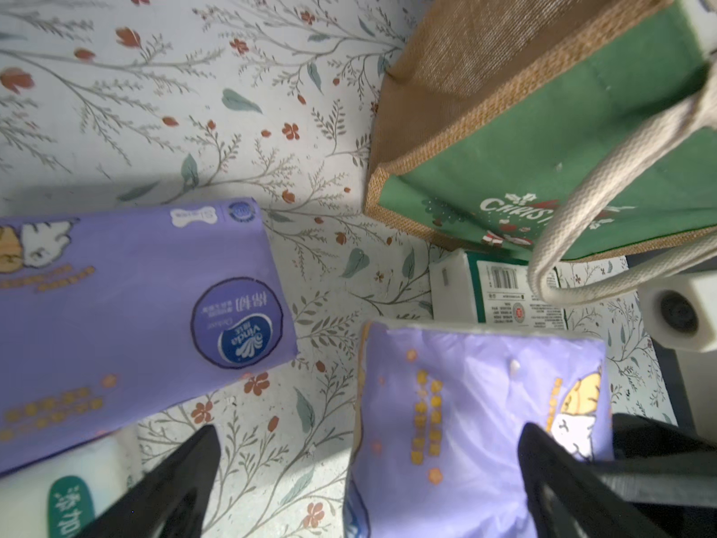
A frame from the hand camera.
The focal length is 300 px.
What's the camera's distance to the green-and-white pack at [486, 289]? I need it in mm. 262 mm
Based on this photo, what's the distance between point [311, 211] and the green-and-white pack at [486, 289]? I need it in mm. 166 mm
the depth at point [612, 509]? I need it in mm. 61 mm
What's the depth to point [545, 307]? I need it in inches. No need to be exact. 12 in
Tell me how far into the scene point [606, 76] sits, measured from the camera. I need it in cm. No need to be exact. 13 cm
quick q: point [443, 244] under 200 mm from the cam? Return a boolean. False
